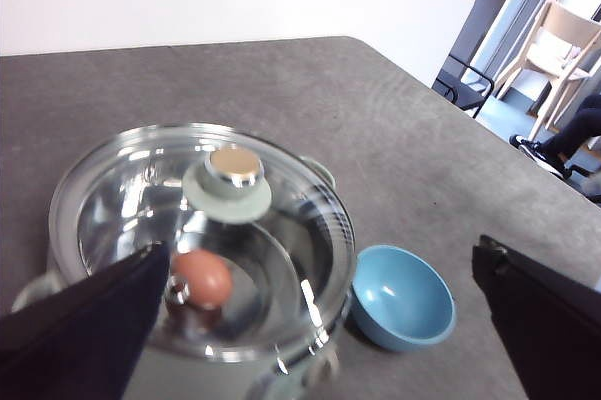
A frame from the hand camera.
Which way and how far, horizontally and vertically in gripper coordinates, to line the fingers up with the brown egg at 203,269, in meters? left: 0.104 m, down: 0.155 m
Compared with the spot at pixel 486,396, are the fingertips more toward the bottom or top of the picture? top
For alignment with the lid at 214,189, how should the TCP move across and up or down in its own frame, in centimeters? left: 8.2 cm, down: 6.9 cm
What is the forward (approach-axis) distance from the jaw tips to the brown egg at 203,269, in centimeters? 22.2 cm
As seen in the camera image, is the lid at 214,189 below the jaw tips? no
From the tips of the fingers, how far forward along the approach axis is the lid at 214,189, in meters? 0.198 m
